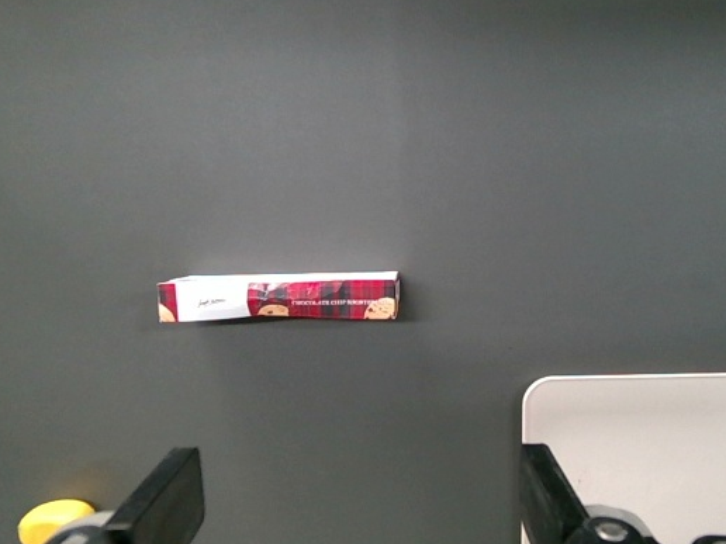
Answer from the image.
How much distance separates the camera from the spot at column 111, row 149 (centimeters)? 61.3 cm
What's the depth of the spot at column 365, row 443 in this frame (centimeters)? 62.9 cm
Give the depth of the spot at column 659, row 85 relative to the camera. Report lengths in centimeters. 55.7 cm
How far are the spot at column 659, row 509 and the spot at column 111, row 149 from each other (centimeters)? 73.8 cm
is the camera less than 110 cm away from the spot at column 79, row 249 Yes
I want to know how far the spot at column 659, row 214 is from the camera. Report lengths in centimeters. 57.2 cm
